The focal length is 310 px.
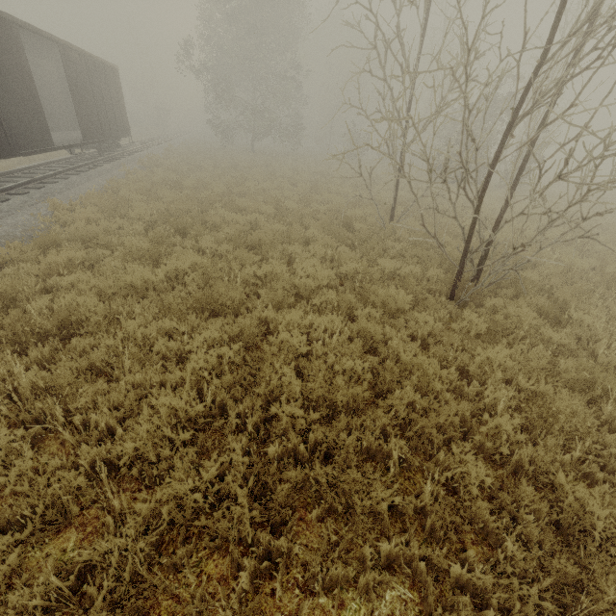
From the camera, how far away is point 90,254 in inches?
281

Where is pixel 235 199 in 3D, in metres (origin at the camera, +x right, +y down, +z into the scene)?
(-2.84, -4.24, 12.05)

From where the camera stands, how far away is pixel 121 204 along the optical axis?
10.7m

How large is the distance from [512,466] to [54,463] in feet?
15.7

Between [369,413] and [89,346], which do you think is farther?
[89,346]

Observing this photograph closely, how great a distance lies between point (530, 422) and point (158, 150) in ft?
101

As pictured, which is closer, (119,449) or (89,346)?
(119,449)

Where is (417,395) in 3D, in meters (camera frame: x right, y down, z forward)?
(1.38, 1.10, 3.88)

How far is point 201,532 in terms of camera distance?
110 inches

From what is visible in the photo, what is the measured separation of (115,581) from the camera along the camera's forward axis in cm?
218

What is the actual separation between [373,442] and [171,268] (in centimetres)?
499

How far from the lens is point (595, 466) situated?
3.39 metres

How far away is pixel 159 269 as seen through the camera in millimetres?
5844

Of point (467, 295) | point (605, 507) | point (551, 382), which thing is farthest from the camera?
point (467, 295)

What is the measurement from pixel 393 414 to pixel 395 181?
7589 millimetres

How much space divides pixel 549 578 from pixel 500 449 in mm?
1242

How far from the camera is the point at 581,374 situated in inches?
166

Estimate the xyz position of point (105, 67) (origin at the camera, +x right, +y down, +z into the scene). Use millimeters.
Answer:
(-10874, -12889, 16531)

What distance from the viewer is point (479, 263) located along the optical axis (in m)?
6.76

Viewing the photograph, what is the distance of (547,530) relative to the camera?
2.75 meters

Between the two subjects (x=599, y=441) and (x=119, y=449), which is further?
(x=599, y=441)

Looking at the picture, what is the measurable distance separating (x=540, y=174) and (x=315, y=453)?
528 centimetres

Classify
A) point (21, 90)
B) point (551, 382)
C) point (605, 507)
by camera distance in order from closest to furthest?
point (605, 507), point (551, 382), point (21, 90)
